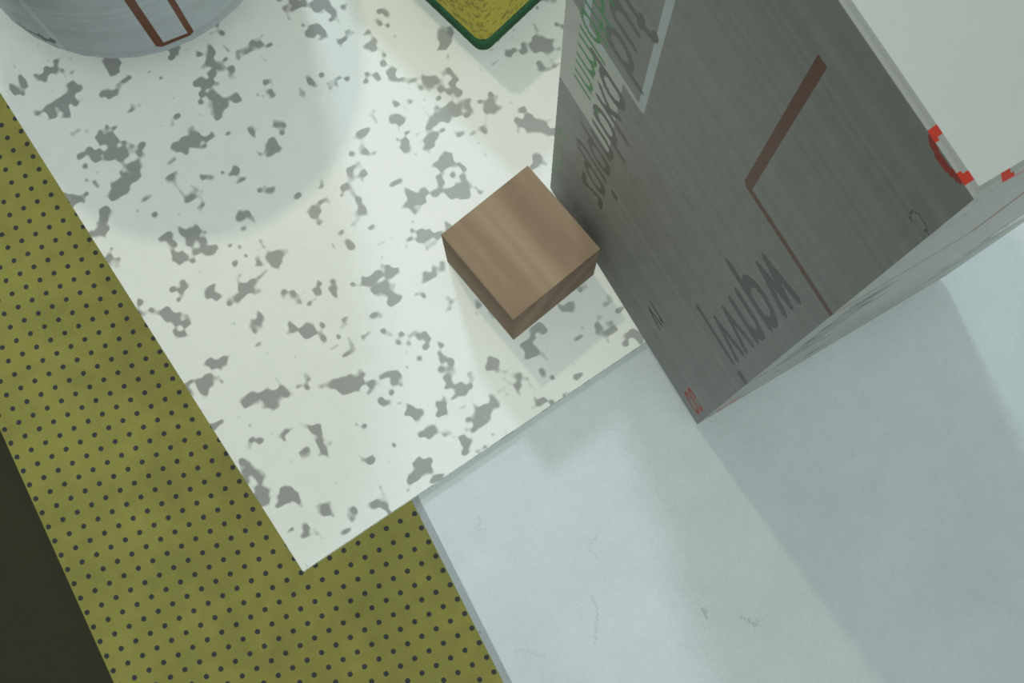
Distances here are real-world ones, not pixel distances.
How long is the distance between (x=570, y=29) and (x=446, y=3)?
0.105 metres

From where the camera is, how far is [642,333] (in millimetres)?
319

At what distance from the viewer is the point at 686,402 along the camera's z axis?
1.030 feet

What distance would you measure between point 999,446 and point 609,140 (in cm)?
14.3

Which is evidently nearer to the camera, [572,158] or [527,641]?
[572,158]

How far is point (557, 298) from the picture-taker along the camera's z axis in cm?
31.5

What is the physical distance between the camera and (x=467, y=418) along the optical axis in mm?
318

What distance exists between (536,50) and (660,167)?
12.4cm

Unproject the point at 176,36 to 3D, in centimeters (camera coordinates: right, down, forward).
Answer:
(-8.6, -7.8, 32.5)

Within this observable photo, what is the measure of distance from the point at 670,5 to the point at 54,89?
0.215 meters

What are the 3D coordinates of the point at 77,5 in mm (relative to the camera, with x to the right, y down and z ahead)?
(-102, -79, 299)

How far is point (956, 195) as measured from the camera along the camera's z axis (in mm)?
127

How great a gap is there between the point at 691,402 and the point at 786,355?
8.3 cm

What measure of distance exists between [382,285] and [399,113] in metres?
0.046

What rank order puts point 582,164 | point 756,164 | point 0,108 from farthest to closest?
point 0,108, point 582,164, point 756,164

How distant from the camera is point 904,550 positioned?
0.314m

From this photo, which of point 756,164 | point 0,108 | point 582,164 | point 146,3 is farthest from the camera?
point 0,108

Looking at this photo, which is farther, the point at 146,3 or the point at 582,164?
the point at 146,3

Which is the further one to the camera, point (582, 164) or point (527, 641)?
point (527, 641)

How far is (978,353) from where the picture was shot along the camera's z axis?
32.3 centimetres

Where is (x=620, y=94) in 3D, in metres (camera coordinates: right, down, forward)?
(0.019, -0.043, 0.220)

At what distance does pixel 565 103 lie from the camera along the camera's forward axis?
0.262m

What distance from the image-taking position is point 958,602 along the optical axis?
0.312 metres
